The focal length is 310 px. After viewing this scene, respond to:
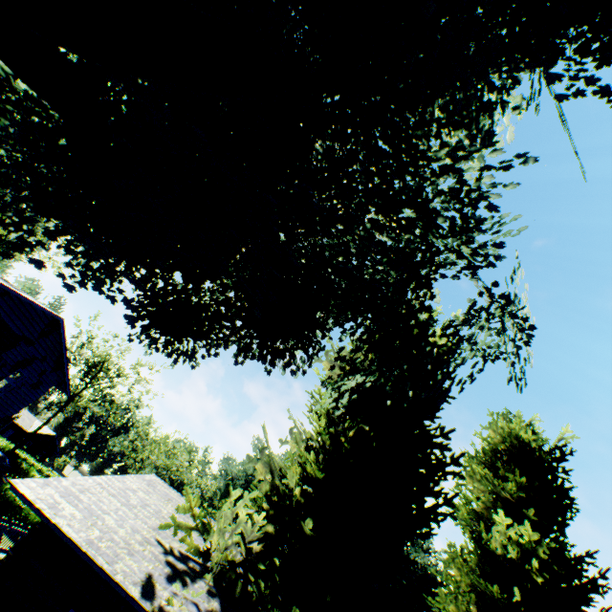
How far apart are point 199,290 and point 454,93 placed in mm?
11596

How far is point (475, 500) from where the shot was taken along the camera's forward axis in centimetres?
2128

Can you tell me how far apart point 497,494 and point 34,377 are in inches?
1227

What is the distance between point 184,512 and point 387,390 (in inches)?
284

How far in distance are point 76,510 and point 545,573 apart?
22.0m

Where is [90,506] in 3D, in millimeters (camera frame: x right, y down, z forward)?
(-5610, 5212, 7961)

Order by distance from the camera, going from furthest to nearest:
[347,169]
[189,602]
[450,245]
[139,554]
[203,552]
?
[347,169] → [450,245] → [203,552] → [139,554] → [189,602]

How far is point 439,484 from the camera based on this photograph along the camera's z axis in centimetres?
1260

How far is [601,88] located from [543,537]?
2259cm

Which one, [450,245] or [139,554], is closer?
[139,554]

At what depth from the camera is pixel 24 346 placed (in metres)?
18.4

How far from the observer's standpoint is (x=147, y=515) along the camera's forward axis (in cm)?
931

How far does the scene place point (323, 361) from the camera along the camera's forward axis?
1469 cm

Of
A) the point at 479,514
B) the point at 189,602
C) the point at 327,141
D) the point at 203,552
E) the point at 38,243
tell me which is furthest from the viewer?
the point at 479,514

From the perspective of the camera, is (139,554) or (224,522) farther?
(224,522)

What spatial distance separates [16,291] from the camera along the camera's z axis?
1622 cm

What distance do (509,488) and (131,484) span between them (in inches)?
882

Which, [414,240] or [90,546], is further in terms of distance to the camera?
[414,240]

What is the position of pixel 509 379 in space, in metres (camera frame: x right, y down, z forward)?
(6.90, 2.48, 10.39)

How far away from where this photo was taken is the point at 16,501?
24.1 meters

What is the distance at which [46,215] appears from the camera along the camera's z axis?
669 centimetres

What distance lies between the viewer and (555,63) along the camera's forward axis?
5.95m

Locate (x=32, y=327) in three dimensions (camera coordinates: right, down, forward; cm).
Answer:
(-1640, 129, 1831)
